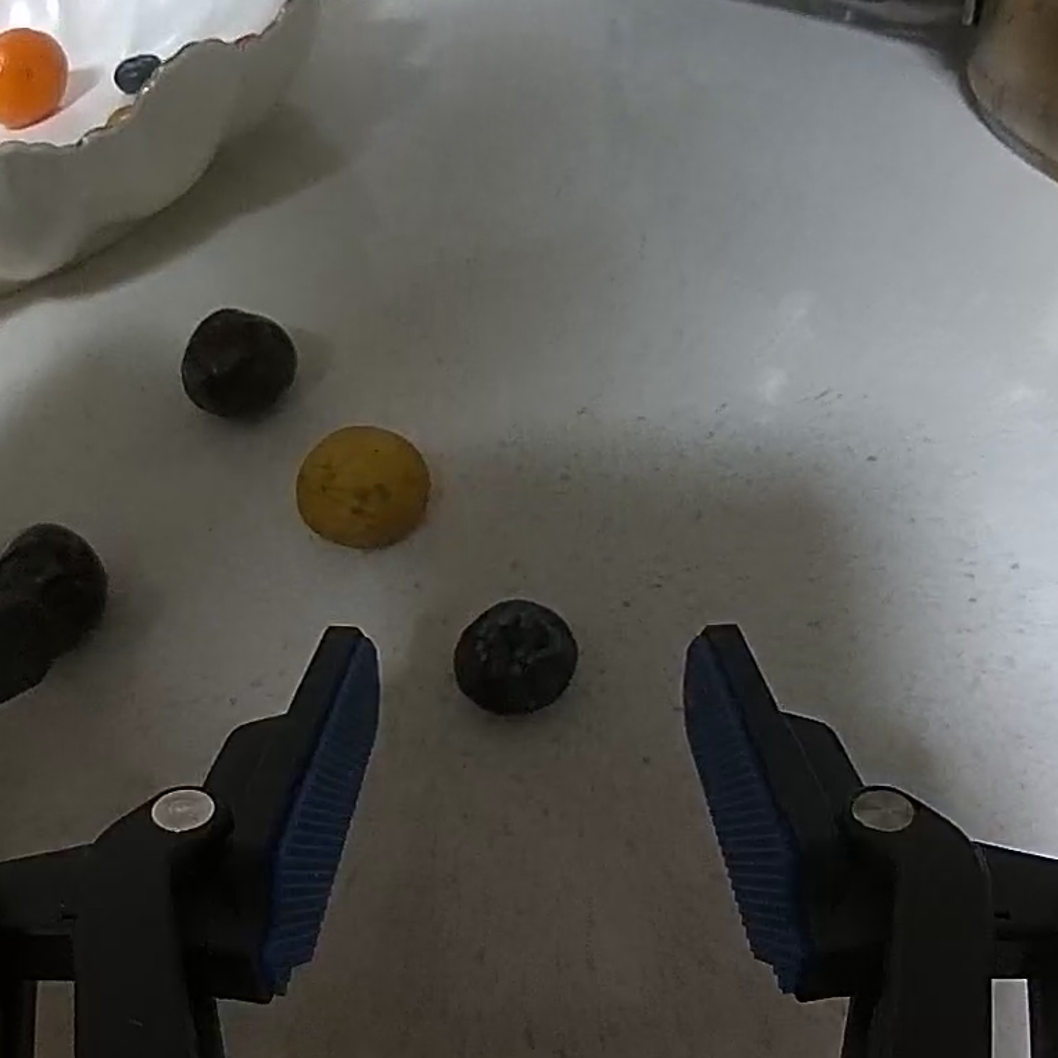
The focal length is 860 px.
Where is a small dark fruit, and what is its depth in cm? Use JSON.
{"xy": [514, 657], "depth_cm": 14.9}
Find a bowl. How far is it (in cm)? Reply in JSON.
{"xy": [18, 240], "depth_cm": 20.8}
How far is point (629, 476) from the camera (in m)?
0.192
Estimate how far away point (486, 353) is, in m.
0.221
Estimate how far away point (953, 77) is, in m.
0.342
